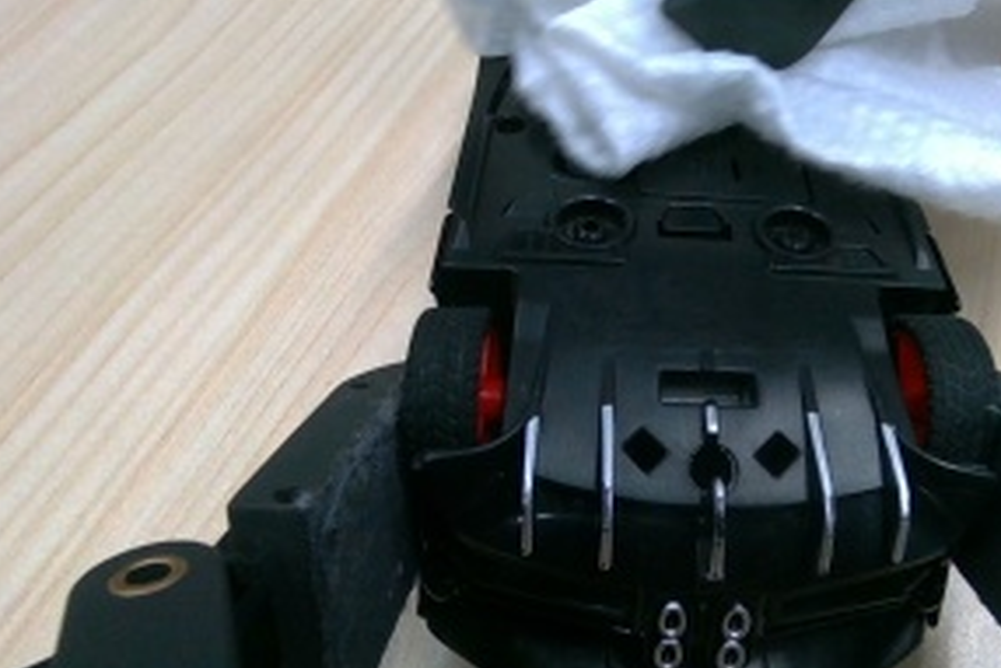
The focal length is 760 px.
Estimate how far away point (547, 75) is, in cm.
9.9
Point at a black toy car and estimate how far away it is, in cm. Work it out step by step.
Position in the image: (691, 337)
Edge pixels: (409, 354), (918, 481)
Apparent size = sqrt((918 - 409)^2 + (481 - 354)^2) = 525 px
Actual size ≈ 5.2 cm
Distance = focal length * actual size / apparent size = 760 * 5.2 / 525 = 7.5 cm
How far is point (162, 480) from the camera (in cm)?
12.8
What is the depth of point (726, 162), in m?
0.100
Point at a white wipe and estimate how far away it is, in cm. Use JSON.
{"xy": [901, 106], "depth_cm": 10.6}
